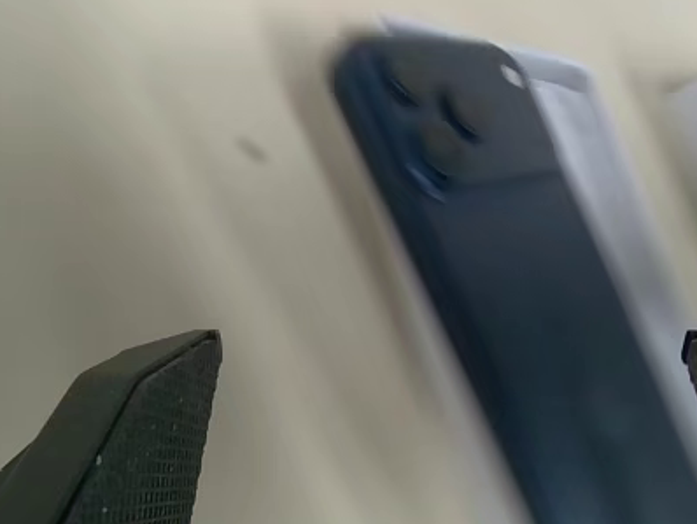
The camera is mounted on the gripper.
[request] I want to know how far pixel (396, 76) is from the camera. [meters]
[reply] 0.169 m.
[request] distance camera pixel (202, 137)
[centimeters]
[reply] 16.3 cm.
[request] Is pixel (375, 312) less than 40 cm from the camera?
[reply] Yes.
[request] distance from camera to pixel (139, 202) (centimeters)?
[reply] 14.8 cm.
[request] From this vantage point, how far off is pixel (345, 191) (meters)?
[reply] 0.179 m.
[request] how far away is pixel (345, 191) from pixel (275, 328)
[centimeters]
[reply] 4.5 cm.
